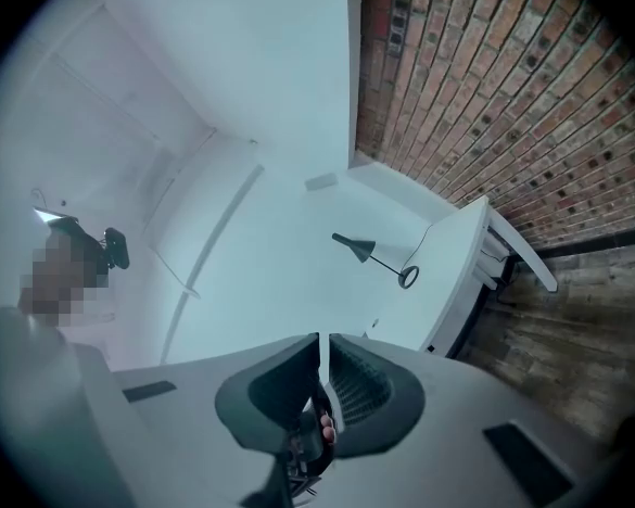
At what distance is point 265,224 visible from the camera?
112.5cm

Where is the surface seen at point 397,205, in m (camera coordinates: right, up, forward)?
(0.470, 0.284, 0.879)

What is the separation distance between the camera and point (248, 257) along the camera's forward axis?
3.645 feet

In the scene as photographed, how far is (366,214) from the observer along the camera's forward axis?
102.6 centimetres

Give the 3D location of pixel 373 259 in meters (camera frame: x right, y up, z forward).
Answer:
(0.350, -0.038, 0.982)

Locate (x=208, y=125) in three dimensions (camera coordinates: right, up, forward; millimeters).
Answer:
(-1116, 1297, 1241)

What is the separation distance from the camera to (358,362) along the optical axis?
2.78 inches

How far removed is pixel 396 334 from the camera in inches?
22.64

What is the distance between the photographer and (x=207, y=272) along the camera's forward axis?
1.15 m

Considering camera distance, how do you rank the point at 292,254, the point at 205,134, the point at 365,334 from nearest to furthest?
the point at 365,334
the point at 292,254
the point at 205,134

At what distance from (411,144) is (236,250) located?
1261mm

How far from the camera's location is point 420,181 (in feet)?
2.66

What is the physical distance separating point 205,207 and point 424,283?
154.6cm

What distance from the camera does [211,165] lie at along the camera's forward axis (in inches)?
48.21

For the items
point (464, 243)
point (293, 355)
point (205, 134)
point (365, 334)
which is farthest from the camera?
point (205, 134)

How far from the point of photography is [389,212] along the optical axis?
1000 mm

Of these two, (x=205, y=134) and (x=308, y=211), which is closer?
(x=308, y=211)

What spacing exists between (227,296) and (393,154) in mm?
1412

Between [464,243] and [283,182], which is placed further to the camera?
[283,182]

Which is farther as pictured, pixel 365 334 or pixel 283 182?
pixel 283 182

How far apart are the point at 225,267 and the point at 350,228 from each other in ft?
3.07

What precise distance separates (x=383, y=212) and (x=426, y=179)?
330 millimetres

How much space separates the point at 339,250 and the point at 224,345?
3.616 feet
